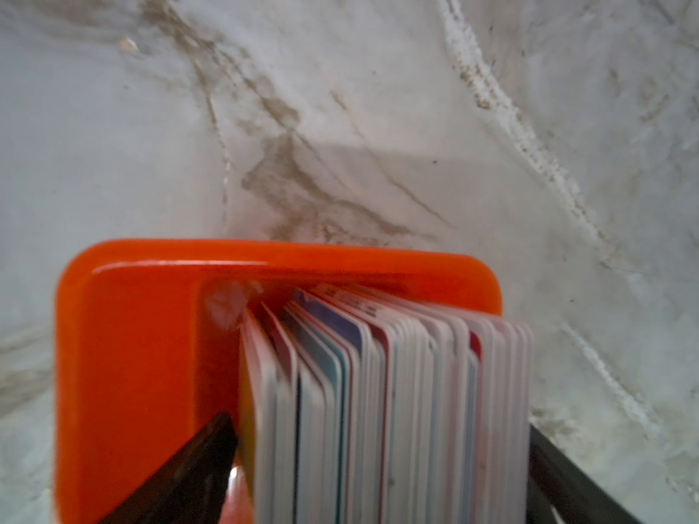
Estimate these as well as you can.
Q1. Quick one: depth of the spot at pixel (506,67)?
A: 108 mm
B: 193 mm
A1. A

Q2. Out of the spot at pixel (694,405) and the spot at pixel (146,466), which is closer in?
A: the spot at pixel (694,405)
B: the spot at pixel (146,466)
A2. B

Q3. Is the spot at pixel (576,286) at less than 60 mm from the camera?
A: No
B: Yes
A3. A

Q4. I need to know: is the spot at pixel (565,304) over 90 mm from the camera?
A: Yes
B: No
A4. A

Q5. i need the depth for the spot at pixel (693,293)
A: 59 mm
B: 121 mm
A5. B

Q6. How far does the camera sit from the spot at pixel (641,25)?
A: 17 mm
B: 113 mm
C: 60 mm
D: 32 mm
A6. B

